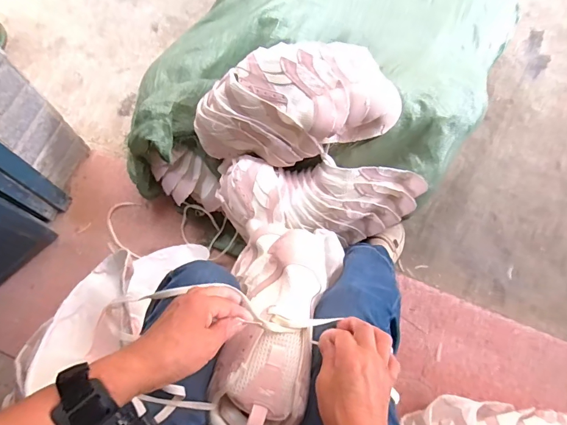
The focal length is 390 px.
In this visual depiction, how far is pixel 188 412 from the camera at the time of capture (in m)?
0.405

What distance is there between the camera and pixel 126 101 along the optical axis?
1140 mm

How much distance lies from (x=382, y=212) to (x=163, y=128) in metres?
0.461

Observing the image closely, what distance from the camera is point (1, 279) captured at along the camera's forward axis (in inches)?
34.05

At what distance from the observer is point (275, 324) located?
0.428 metres

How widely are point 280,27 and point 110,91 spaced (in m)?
0.575

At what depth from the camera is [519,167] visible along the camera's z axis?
107.4 centimetres

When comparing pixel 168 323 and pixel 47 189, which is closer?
pixel 168 323

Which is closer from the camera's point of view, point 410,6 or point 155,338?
point 155,338

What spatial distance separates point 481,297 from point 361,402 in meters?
0.685

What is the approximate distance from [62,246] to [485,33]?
1104 millimetres

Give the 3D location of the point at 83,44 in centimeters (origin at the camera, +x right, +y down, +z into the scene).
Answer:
(-63.1, -53.1, 123.6)

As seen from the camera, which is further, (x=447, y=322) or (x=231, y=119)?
(x=447, y=322)

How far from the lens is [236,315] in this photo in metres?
0.393

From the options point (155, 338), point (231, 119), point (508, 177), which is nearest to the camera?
point (155, 338)

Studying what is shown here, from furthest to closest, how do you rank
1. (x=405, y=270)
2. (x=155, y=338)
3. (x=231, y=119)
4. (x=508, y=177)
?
1. (x=508, y=177)
2. (x=405, y=270)
3. (x=231, y=119)
4. (x=155, y=338)

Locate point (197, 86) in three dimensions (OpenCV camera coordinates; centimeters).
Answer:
(-18.3, -26.9, 83.4)

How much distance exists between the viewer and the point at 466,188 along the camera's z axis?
3.413 ft

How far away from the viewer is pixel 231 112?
2.393 feet

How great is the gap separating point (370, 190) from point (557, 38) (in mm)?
1039

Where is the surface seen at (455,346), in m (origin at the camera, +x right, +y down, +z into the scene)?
(0.380, 0.297, 0.868)

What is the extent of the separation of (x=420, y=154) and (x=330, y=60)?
27.2cm

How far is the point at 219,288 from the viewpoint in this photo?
42.3 cm
